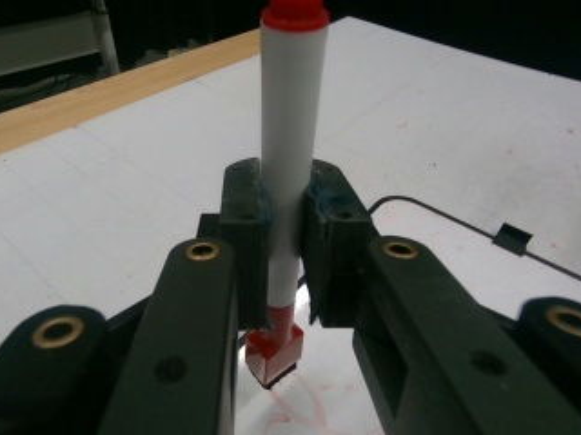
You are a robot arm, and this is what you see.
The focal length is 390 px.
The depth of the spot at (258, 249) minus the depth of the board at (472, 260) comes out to -13.6 cm.
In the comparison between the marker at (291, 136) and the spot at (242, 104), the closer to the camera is the marker at (291, 136).
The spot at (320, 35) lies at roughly 7.2 cm from the camera.
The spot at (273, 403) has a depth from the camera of 15.1 cm.
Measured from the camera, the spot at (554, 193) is 28.0 cm away.
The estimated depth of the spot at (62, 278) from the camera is 18.6 cm.
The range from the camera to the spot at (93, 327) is 5.8 cm.
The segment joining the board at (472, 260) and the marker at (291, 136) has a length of 17.0 cm.
